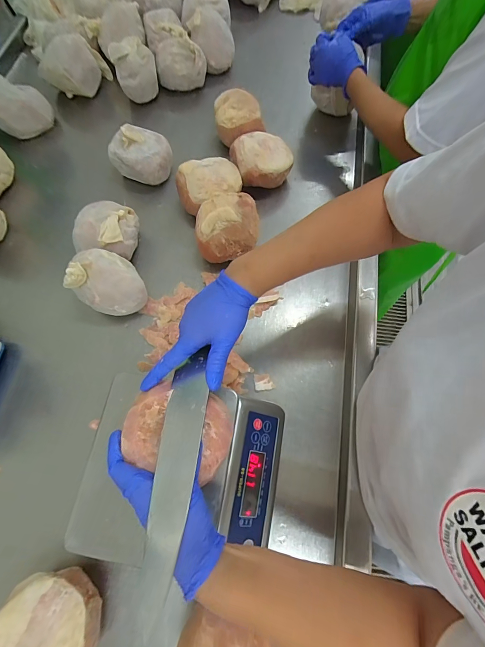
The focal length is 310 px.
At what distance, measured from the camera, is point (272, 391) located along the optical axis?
536mm

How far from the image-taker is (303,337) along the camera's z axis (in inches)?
22.89

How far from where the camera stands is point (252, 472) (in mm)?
448

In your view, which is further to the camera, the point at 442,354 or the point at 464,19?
the point at 464,19

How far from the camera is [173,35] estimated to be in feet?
2.806

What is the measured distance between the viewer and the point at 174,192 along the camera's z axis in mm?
729

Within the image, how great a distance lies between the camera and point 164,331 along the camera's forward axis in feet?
1.940

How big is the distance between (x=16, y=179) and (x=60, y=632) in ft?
2.914

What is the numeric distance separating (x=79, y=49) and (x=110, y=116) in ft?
0.511

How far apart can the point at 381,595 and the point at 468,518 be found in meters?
0.143

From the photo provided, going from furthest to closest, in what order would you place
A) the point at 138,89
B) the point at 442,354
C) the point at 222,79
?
the point at 222,79 > the point at 138,89 > the point at 442,354

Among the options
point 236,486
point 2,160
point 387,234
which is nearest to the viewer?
point 387,234

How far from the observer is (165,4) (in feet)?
3.129

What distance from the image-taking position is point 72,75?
2.682ft

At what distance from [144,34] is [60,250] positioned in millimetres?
713

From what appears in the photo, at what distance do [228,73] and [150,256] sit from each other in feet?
2.212

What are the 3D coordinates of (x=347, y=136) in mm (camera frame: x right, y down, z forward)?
(260, -464, 758)

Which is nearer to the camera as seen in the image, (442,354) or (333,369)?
(442,354)

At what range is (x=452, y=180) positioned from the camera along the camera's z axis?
0.891 ft

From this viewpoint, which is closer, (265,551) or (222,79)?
(265,551)

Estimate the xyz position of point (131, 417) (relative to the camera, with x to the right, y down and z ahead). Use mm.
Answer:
(-124, 105, 344)

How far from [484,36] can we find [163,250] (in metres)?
0.606

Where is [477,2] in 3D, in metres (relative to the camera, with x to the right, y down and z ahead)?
(0.337, -0.460, 0.438)
